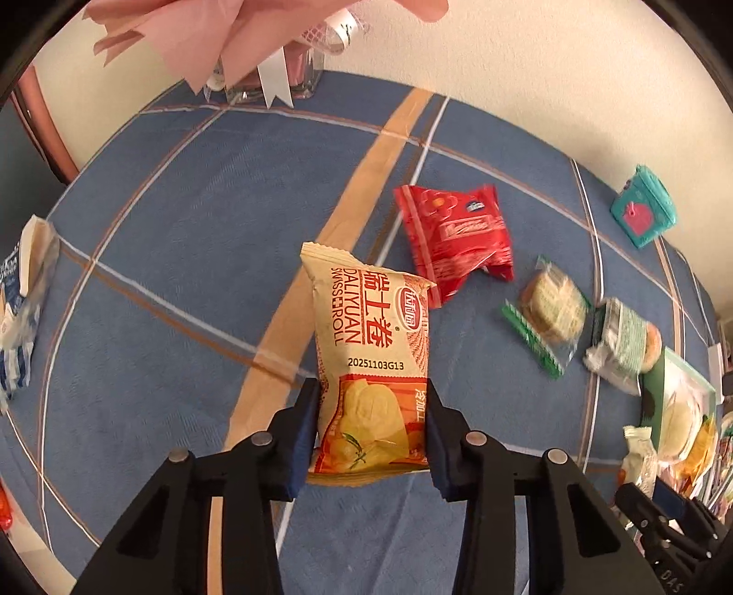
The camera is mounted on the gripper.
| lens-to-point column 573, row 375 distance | 18cm. |
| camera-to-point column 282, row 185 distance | 19cm. |
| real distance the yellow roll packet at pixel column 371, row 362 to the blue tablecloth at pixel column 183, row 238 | 17cm. |
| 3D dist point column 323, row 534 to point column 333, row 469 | 9cm. |
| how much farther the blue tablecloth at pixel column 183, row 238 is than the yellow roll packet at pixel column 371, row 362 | 8cm. |
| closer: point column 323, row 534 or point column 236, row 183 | Point column 323, row 534. |
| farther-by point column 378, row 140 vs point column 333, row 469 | 13cm. |
